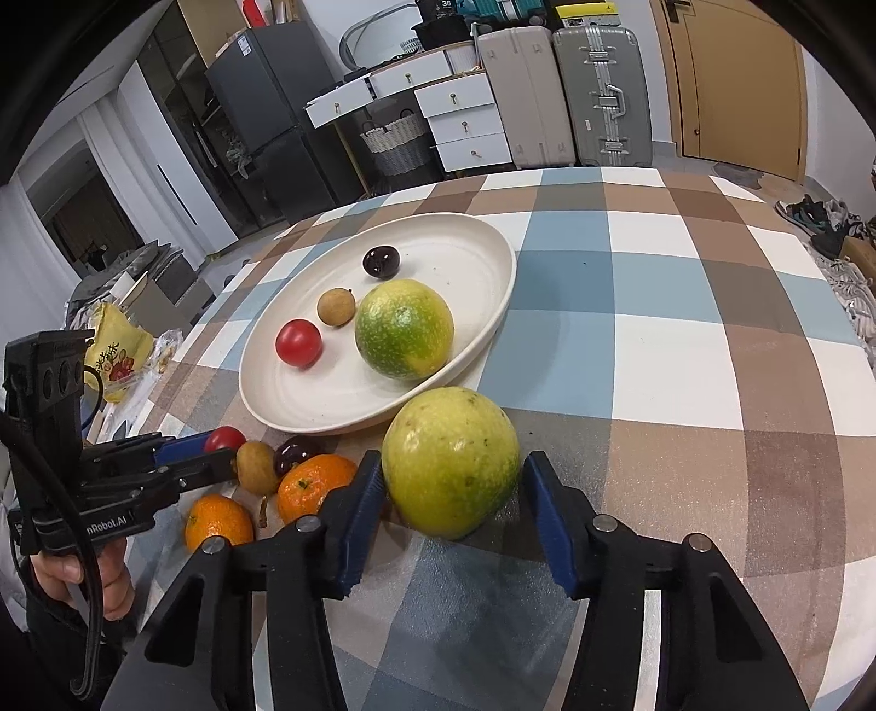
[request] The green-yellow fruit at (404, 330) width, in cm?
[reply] 5.2 cm
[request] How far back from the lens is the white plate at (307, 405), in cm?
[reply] 21.3 cm
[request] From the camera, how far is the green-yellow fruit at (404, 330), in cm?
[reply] 16.1 cm
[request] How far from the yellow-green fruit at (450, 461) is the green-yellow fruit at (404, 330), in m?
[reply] 0.080 m
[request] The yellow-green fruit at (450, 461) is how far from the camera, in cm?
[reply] 10.2 cm
